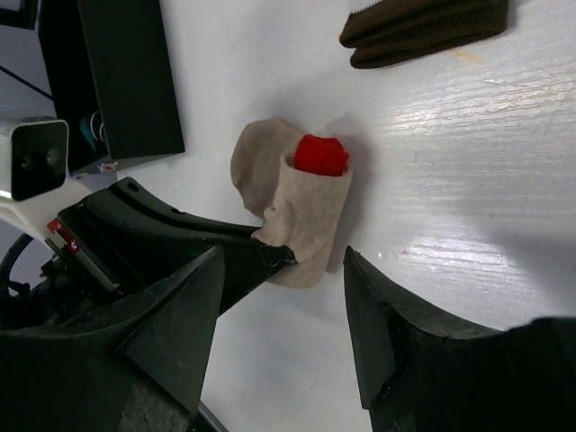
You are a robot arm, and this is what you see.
Which side of the beige sock at <299, 204> needs a block so the brown sock at <394, 31> can't slide sideways into it, right or left, from the camera's view? Answer: right
Does the brown sock at <394, 31> appear somewhere other than left of the photo's centre? Answer: yes
Would a line sliding down from the top of the photo reach the brown sock at <394, 31> before the beige sock at <299, 204>? Answer: yes
